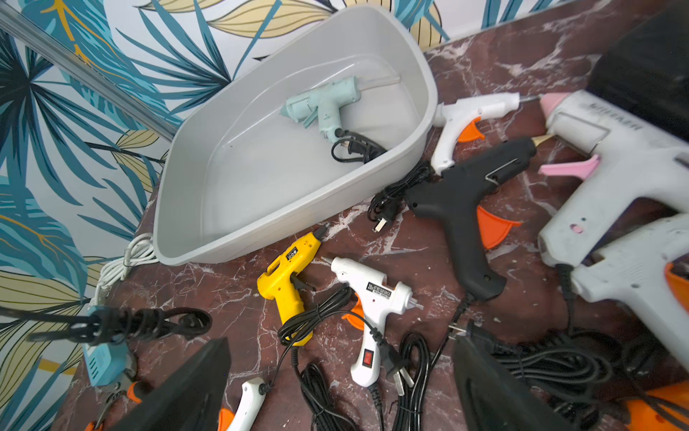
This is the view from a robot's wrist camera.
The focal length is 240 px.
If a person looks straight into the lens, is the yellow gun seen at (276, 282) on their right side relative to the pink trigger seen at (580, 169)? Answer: yes
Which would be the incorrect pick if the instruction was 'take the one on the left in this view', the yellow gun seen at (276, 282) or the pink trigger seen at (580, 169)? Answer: the pink trigger
